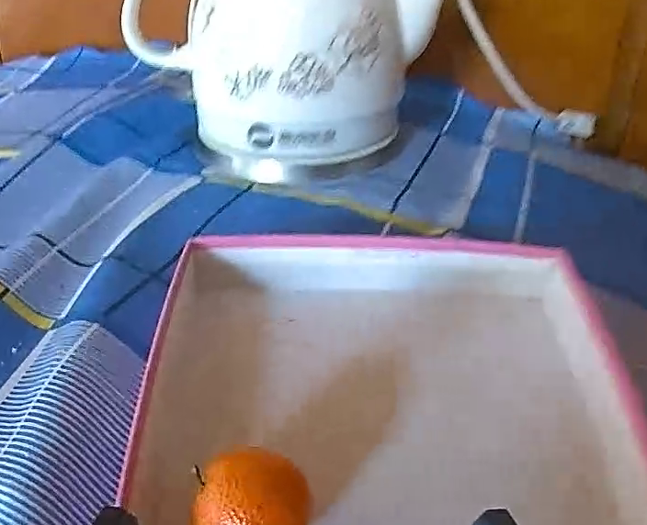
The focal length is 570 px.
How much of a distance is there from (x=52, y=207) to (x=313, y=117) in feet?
0.583

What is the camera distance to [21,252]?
0.955ft

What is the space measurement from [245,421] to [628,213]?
0.327 metres

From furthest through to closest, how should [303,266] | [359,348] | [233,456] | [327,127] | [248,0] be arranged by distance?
1. [327,127]
2. [248,0]
3. [303,266]
4. [359,348]
5. [233,456]

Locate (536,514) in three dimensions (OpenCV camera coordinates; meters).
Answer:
(0.082, 0.092, 0.187)

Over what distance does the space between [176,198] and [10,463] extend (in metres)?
0.210

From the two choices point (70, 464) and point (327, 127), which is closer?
point (70, 464)

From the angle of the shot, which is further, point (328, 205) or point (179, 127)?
point (179, 127)

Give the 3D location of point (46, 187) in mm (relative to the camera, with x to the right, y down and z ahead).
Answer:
(-192, -59, 361)

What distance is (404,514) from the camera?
187mm

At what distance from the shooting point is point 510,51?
0.476 m

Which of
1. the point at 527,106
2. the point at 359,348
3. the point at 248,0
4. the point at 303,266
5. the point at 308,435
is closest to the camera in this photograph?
the point at 308,435

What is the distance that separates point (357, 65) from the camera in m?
0.341

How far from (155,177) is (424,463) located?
0.268 metres

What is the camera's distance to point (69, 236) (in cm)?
31.5

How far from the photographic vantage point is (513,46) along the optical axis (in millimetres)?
472

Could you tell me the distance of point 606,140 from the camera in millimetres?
486

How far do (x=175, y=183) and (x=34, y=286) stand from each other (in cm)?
12.5

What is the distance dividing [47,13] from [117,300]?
552 mm

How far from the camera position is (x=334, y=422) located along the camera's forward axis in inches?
8.65

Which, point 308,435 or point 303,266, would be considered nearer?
point 308,435

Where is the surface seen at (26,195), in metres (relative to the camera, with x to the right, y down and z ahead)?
(-0.202, -0.053, 0.351)

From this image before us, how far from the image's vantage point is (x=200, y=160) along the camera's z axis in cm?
40.2
